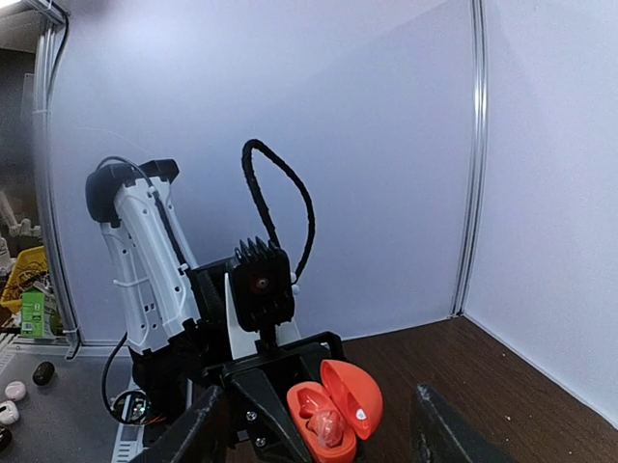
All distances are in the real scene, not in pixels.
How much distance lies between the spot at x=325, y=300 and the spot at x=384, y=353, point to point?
19.0cm
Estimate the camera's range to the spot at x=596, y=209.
47.9cm
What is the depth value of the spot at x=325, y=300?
77.3cm
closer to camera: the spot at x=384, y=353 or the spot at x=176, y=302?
the spot at x=176, y=302
